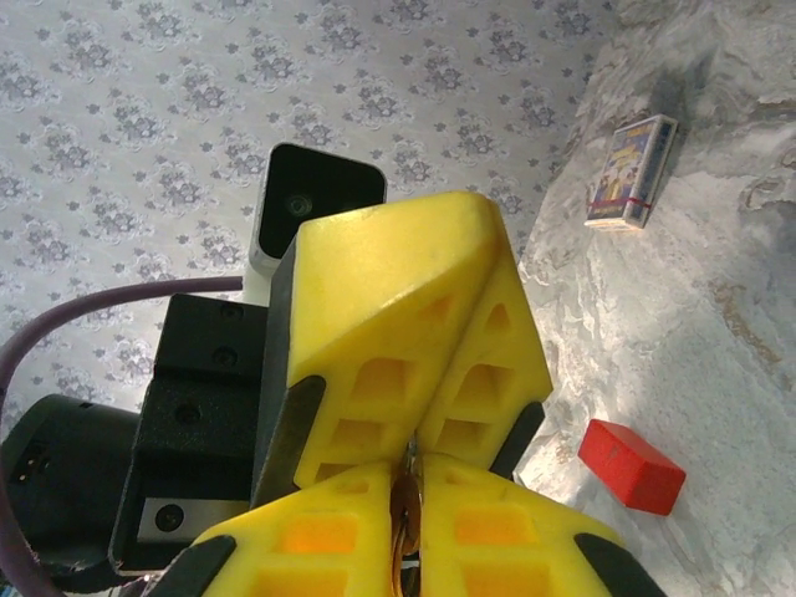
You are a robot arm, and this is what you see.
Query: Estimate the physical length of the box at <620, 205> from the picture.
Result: 9.2cm
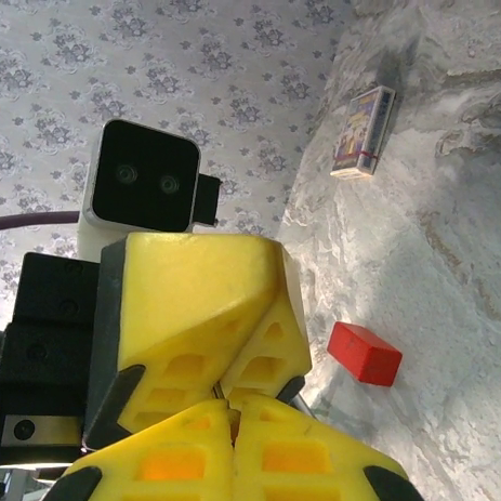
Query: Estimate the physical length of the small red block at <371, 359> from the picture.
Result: 6.3cm
